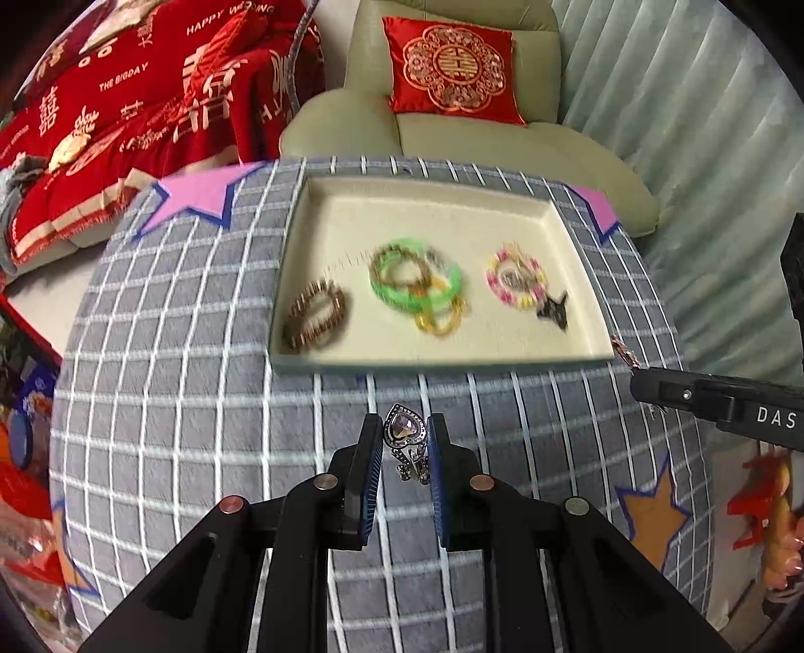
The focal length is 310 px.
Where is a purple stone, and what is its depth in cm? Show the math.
Location: (405, 431)
Edge pixels: (404, 406), (407, 481)
Size in the image = √((407 − 404)² + (481 − 406)²) = 75 px
True size ≈ 3.1 cm
Distance = focal length × true size / size in the image = 310 × 3.1 / 75 = 12.8 cm
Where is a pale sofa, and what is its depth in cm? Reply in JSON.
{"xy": [503, 141], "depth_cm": 62.9}
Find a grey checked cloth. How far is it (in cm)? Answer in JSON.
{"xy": [176, 377], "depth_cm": 19.9}
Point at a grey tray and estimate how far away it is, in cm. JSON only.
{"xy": [432, 363], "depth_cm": 23.2}
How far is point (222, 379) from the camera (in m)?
0.206
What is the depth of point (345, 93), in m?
0.568
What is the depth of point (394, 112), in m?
0.661
